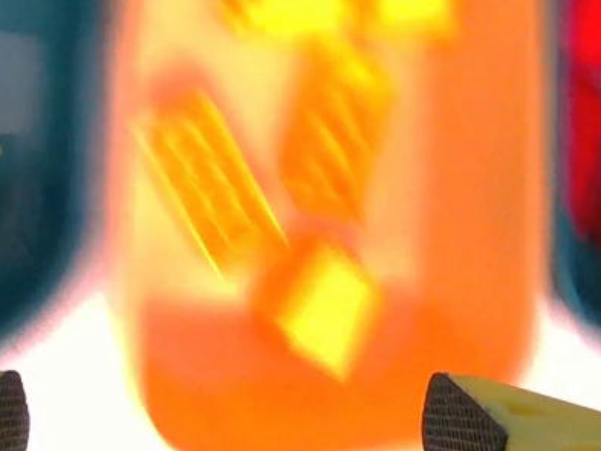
Which half of the photo could be discarded by mistake without losing the part of the orange tray near (x=425, y=233), right or left?
Left.
In photo terms, if a rope tied to the orange tray near (x=425, y=233) is pulled leftwards, does the orange tray near (x=425, y=233) move away from the centre or toward the centre?
Toward the centre.
